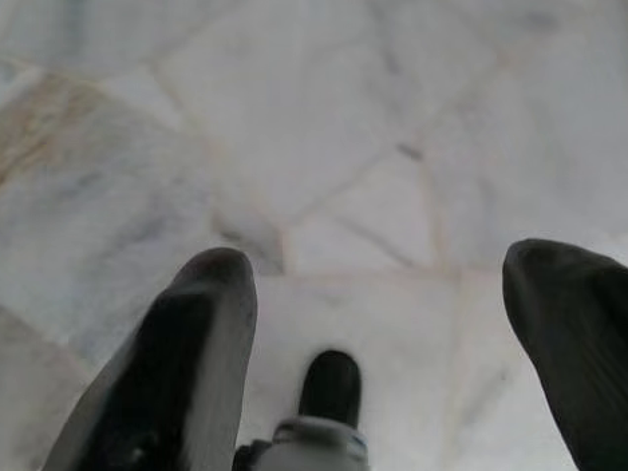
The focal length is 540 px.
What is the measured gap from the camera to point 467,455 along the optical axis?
624 millimetres

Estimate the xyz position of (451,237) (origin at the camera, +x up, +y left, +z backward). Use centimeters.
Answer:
(-0.3, -17.1, -66.7)

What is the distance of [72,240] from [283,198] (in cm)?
27.5

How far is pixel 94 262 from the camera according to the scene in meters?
0.690

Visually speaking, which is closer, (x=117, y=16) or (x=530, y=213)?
(x=530, y=213)

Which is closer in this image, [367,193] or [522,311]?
[522,311]

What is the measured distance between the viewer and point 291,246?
2.226 feet

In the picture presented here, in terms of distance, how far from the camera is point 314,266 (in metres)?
0.673

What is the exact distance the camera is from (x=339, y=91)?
28.35 inches

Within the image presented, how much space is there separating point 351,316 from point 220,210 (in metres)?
0.213

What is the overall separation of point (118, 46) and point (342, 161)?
15.20 inches

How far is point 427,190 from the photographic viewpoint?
68.0cm

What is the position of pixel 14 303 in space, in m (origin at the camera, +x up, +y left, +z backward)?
(-0.085, 0.379, -0.689)

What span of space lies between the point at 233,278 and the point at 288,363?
588mm

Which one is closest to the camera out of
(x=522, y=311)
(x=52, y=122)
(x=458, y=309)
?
(x=522, y=311)

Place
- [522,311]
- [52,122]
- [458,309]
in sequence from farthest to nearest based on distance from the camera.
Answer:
[52,122] > [458,309] > [522,311]

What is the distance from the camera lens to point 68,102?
0.762 meters

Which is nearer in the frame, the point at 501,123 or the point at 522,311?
the point at 522,311

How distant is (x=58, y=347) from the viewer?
0.674 meters

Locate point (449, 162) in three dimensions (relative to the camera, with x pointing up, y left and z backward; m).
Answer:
(0.093, -0.173, -0.686)

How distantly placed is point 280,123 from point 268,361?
30.6cm

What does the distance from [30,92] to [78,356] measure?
1.283 ft

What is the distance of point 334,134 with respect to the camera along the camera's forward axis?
0.704m
